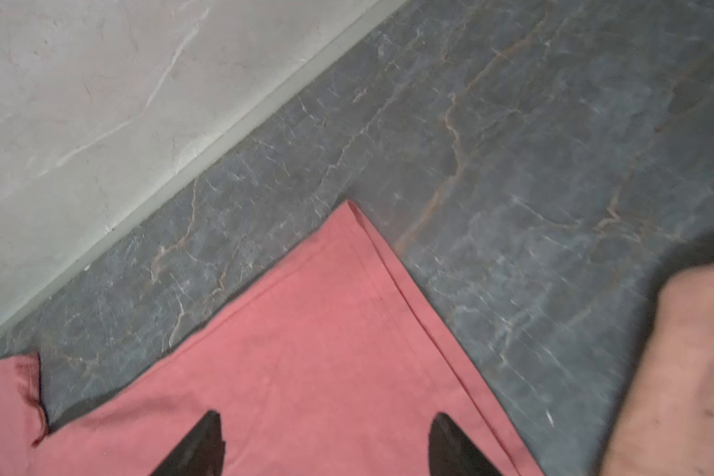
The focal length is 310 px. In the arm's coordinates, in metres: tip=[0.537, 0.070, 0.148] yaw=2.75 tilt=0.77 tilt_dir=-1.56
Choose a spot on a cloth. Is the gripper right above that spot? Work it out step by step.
Cloth: pixel (329, 364)
Spot straight below the gripper: (391, 367)
Offset right in the image ≈ -0.047 m
Offset up in the image ≈ 0.000 m
Image right, in the arm's axes = (cos(yaw), sin(yaw)) = (cos(2.75), sin(2.75)) = (-0.924, 0.382)
Image up, in the arm's axes = (-sin(yaw), cos(yaw)) = (-0.382, -0.924)
Move = offset right · image right + offset up · image up = -0.047 · (-0.924, 0.382) + 0.000 · (-0.382, -0.924) = (0.043, -0.018) m
New position = tip + move = (0.537, 0.070) + (0.043, -0.018) = (0.580, 0.052) m
Length of the move = √(0.043² + (-0.018)²) = 0.047 m
Lined up (within 0.02 m)? 0.047 ≥ 0.02, so no
